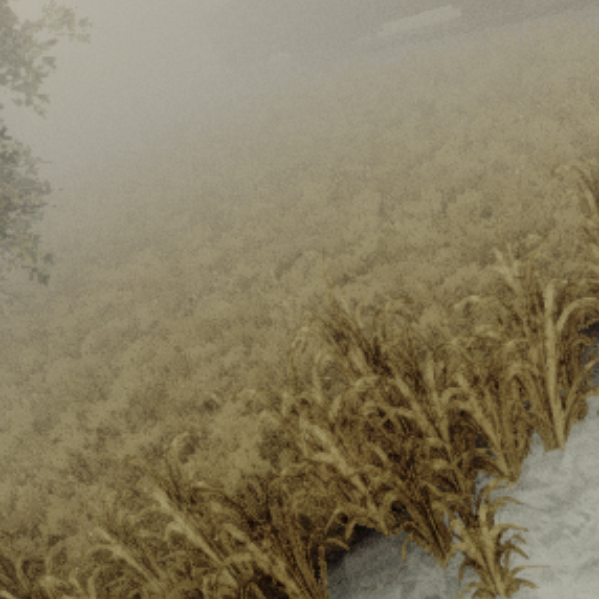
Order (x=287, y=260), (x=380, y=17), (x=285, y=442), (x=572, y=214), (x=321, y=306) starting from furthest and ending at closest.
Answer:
1. (x=380, y=17)
2. (x=287, y=260)
3. (x=321, y=306)
4. (x=572, y=214)
5. (x=285, y=442)

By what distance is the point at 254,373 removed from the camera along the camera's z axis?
8091mm

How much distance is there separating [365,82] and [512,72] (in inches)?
346

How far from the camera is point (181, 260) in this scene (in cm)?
1501

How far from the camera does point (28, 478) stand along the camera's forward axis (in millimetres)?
8854

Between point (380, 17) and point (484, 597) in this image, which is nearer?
point (484, 597)

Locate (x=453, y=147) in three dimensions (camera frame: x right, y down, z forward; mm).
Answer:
(3307, -3132, 14223)

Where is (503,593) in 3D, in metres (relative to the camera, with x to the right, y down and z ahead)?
(1.46, 2.11, 4.42)

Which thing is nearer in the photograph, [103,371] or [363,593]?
[363,593]

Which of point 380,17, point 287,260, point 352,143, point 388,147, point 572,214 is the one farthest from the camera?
point 380,17

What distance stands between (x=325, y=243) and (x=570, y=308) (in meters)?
7.03

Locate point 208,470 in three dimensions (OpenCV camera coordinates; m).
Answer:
(-0.87, 1.71, 6.69)

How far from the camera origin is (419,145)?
14778 mm

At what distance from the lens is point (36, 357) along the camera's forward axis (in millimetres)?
12855

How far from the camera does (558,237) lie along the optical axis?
324 inches

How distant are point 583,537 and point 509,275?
3.03m

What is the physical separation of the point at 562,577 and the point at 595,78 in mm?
11326

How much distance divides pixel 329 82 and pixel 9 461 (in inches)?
953

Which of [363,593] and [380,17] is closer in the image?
[363,593]

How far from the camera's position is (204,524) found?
5254 millimetres

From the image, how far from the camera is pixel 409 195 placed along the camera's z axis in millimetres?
12597

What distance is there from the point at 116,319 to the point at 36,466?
12.3ft

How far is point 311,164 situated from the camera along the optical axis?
59.4 ft
